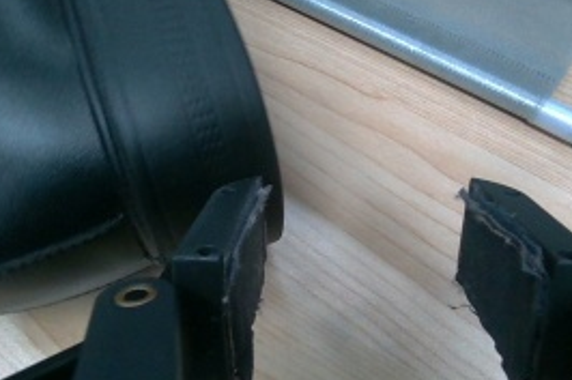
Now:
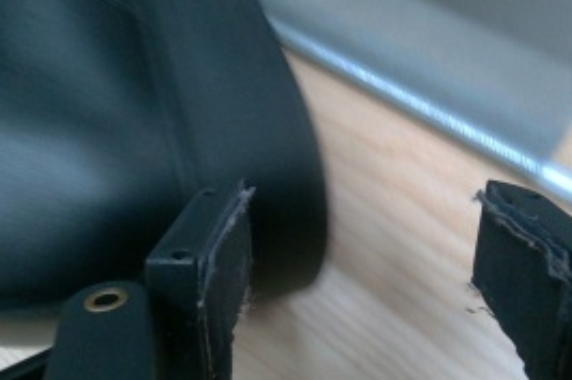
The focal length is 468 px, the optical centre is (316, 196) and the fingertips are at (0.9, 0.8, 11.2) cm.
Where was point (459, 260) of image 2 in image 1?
[452, 206]
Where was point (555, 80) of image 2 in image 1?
[556, 18]
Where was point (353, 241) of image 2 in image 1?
[335, 186]
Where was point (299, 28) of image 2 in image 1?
out of view
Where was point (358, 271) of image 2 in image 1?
[338, 215]
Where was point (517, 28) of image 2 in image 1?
out of view
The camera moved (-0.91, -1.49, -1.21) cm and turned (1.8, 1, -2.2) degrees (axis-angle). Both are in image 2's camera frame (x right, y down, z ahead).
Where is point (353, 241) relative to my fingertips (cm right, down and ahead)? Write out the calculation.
In image 1: (335, 186)
Lens distortion: small
Corrected for the turn = (335, 186) rotated by (-1.8, -1, 2.2) degrees = (327, 201)
Shift in y = 201 − 241 = -40 px
Pixels from centre = 201 − 196 = 5 px
Depth = (focal length × move down − pixels from centre × move ahead) / shift = (468 × (-1.49) − 5 × (-1.21)) / (-40) = (-697.32 − (-6.05)) / (-40) = -691.27 / (-40) = 17.3 cm
Right of the camera = (x − centre x) × depth / focal length = (353 − 316) × 17.3 / 468 = 1.4 cm
Down from the camera = (y − centre y) × depth / focal length = (241 − 196) × 17.3 / 468 = 1.7 cm
From the fingertips = (right, down, depth) − fingertips = (1.4, 1.7, 17.3) − (0.9, 0.8, 11.2) = (0.5, 0.9, 6.1) cm
If I closed now, would that point be between the fingertips? no
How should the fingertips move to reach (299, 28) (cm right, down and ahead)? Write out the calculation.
In image 1: out of view, so can't triangulate
Estimated depth ≈ 24.3 cm
Right of the camera = (x − centre x) × depth / focal length = (299 − 316) × 24.3 / 468 = -0.9 cm
Down from the camera = (y − centre y) × depth / focal length = (28 − 196) × 24.3 / 468 = -8.7 cm
From the fingertips = (right, down, depth) − fingertips = (-0.9, -8.7, 24.3) − (0.9, 0.8, 11.2) = (-1.8, -9.5, 13.1) cm
If I closed now, would that point be between the fingertips? no
